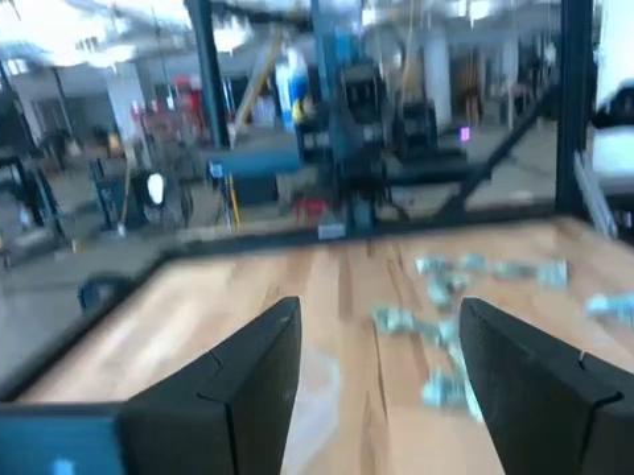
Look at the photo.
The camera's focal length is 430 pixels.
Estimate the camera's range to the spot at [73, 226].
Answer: 133 in
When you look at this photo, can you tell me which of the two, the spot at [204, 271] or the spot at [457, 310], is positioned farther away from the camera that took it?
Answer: the spot at [204, 271]
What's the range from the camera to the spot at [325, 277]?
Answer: 18 in
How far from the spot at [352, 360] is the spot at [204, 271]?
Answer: 10 in
